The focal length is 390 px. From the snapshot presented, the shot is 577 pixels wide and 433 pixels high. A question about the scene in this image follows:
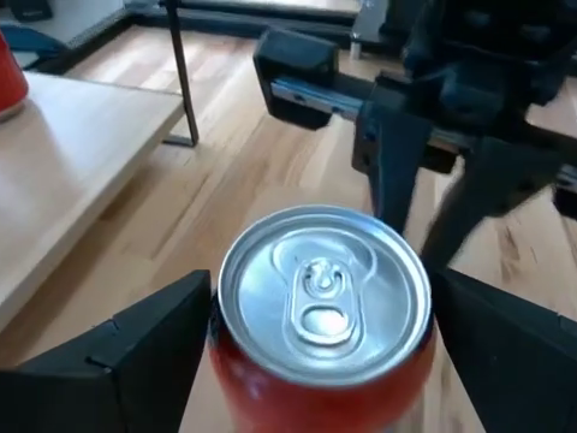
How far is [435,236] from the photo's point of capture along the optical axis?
0.491 feet

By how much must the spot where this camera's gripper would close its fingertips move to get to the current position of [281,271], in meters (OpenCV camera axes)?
(-0.012, -0.006, -0.009)

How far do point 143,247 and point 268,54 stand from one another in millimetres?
160

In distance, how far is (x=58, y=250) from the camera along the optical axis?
213mm

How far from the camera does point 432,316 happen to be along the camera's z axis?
0.095 meters

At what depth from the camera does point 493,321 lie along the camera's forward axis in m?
0.079

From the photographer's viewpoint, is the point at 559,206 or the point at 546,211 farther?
the point at 546,211

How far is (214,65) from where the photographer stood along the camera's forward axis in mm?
451

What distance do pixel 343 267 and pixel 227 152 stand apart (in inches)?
10.04

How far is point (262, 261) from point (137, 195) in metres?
0.227

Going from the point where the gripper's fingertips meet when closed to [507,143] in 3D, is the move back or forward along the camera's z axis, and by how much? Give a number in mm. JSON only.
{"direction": "forward", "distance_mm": 34}

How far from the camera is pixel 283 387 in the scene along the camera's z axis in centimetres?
8.4

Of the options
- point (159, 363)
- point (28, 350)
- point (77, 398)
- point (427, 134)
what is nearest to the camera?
point (77, 398)

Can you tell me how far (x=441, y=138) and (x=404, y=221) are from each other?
1.71 inches

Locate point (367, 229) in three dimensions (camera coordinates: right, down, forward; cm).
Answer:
(2.2, 0.4, 10.8)

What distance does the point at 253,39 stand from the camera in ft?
1.649

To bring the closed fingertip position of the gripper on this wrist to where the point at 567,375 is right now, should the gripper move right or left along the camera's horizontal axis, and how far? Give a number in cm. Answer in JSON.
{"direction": "right", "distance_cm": 3.4}

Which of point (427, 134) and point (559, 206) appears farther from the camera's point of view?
point (559, 206)

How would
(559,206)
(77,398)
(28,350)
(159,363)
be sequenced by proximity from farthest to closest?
(28,350), (559,206), (159,363), (77,398)

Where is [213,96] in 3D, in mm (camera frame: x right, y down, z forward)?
(-78, -124, 403)

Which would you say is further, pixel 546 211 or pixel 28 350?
pixel 546 211

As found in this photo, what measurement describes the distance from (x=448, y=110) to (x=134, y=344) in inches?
5.71

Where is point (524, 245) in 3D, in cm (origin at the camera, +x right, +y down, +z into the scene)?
(16.1, 2.0, 26.4)

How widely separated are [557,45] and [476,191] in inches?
2.26

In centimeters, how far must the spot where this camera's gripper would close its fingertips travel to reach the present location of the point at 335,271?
1.1

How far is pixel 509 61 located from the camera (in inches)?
5.99

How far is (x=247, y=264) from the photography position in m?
0.102
